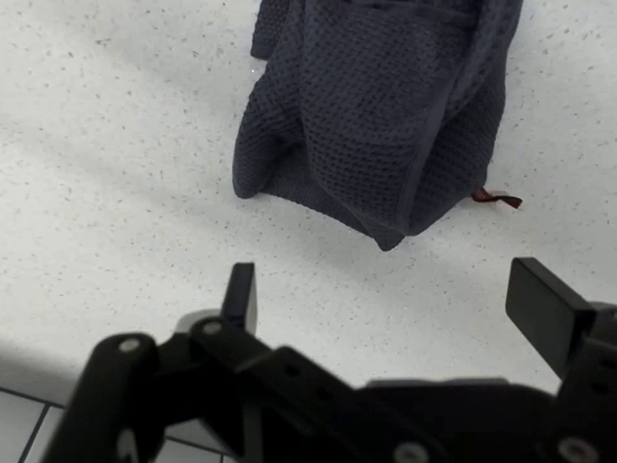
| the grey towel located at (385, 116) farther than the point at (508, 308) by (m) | 0.065 |
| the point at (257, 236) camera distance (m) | 0.352 |
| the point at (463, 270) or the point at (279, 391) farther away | point at (463, 270) |
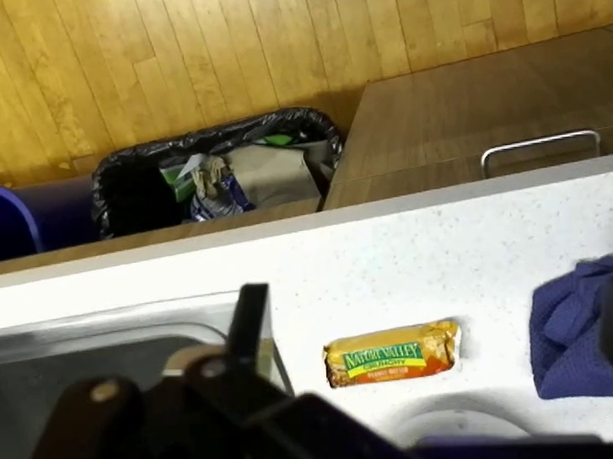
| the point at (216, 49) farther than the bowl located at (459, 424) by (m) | 0.855 |
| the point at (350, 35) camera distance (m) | 1.338 |
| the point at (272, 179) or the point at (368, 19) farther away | point at (368, 19) |
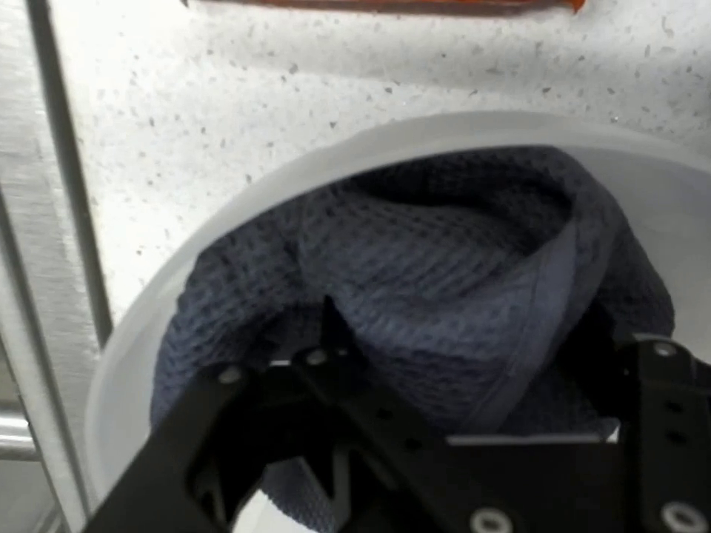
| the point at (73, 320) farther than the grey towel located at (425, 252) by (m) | 0.101 |
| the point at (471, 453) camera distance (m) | 0.092 |
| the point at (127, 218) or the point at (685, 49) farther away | point at (127, 218) |
